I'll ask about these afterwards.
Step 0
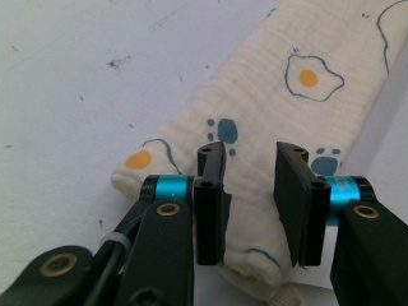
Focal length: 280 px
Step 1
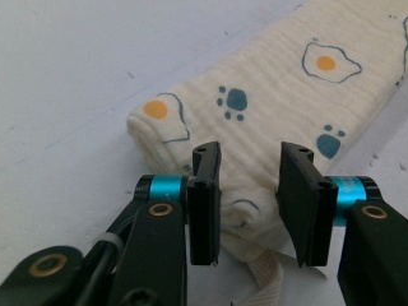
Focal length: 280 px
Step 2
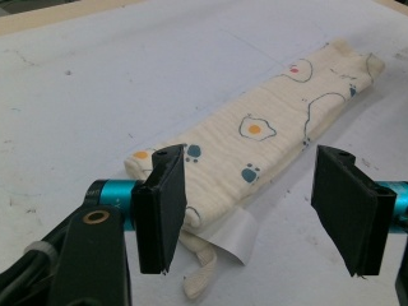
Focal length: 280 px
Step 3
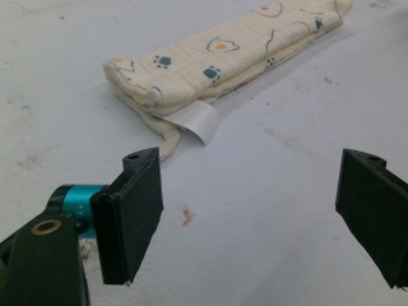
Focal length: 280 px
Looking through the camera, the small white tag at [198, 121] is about 8 inches away.
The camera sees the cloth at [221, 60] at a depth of 9 inches.
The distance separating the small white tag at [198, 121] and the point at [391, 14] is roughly 14 inches.
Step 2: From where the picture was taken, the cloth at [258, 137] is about 8 inches away.
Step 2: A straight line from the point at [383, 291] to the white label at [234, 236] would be 4 inches long.
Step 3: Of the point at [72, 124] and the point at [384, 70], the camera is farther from the point at [384, 70].
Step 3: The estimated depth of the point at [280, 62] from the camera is 10 inches.
